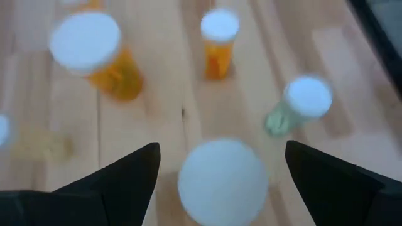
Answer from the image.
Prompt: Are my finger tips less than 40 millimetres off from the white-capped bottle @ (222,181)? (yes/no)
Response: Yes

